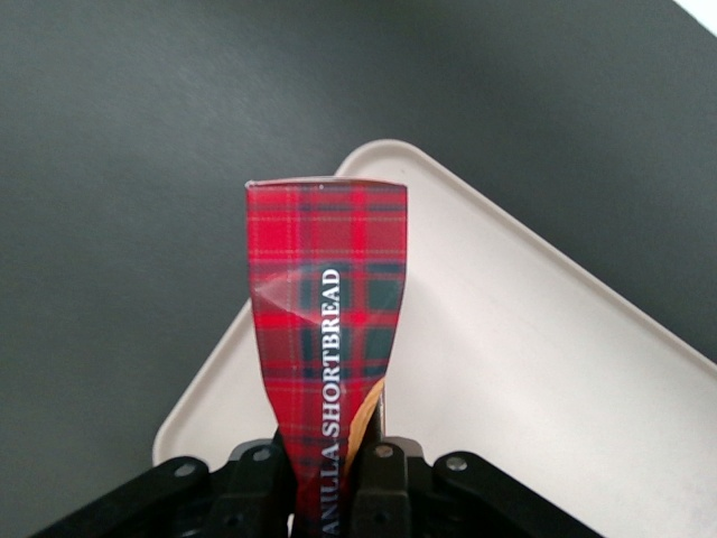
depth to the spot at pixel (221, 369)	0.280 m
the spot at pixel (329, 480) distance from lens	0.109 m
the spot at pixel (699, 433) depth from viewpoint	0.297 m
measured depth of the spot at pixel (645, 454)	0.296 m
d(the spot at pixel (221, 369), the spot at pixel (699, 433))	0.327 m
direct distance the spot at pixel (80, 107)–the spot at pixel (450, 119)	0.238 m
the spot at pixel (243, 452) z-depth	0.118 m
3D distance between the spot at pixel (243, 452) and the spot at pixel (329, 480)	0.026 m
